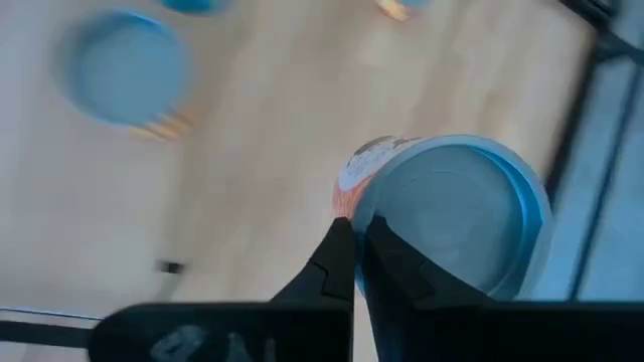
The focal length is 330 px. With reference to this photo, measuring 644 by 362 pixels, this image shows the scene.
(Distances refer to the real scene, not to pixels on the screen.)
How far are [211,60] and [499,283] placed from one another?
37.1 cm

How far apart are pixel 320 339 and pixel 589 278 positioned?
69.5 centimetres

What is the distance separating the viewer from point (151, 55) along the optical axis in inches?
14.15

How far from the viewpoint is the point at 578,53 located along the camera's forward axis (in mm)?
512

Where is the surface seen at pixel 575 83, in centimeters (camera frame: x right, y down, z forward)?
(40.4, -15.3, 51.1)

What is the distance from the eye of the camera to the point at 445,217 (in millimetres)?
107

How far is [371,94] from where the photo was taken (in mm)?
426

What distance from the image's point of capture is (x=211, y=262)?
1.233ft

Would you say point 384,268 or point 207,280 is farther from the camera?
point 207,280

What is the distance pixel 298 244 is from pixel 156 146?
20.0cm

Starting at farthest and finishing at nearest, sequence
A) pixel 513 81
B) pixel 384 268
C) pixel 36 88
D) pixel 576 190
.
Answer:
1. pixel 576 190
2. pixel 513 81
3. pixel 36 88
4. pixel 384 268

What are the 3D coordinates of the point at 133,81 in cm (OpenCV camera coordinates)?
(-20.8, -10.8, 35.5)

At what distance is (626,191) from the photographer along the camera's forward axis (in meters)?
0.56

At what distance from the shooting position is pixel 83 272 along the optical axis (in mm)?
344

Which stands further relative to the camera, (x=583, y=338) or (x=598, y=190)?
(x=598, y=190)

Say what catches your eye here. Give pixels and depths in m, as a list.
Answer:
- can [454,217]: 0.107 m

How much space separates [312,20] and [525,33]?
0.33 m

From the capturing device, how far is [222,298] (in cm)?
37.9
